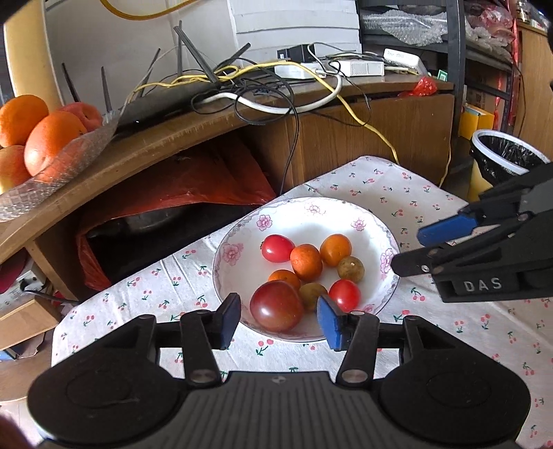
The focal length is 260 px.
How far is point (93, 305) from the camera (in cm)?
25.5
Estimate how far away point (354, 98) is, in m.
0.360
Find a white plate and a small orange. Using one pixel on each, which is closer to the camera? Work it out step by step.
White plate: at (306, 220), depth ≈ 30.9 cm
Small orange: at (337, 245), depth ≈ 25.0 cm
Compare the depths: 25.0 < 30.9
Closer: small orange
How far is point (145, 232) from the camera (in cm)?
38.6
